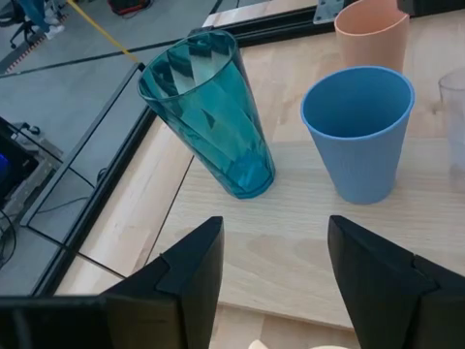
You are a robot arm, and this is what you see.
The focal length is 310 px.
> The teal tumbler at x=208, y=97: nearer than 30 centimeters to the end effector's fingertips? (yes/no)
Yes
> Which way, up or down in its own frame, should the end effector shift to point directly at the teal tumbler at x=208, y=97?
Up
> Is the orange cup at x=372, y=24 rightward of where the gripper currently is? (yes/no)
Yes
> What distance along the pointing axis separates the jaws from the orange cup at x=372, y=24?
Approximately 12.7 inches
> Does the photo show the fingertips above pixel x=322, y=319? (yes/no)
Yes
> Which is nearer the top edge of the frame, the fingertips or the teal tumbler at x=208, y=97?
The teal tumbler at x=208, y=97
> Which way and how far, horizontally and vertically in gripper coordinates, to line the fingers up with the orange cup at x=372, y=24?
5.5 inches right / 4.0 inches up
